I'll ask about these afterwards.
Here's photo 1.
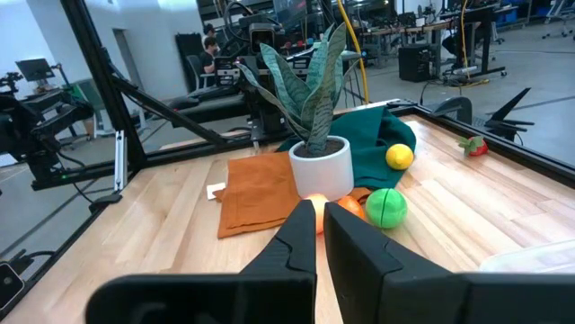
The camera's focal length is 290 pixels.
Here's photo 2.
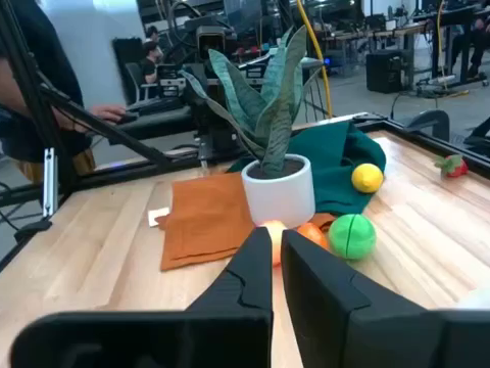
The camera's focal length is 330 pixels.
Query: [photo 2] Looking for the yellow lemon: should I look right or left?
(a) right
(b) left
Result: a
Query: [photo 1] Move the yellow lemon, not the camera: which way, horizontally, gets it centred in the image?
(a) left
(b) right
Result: a
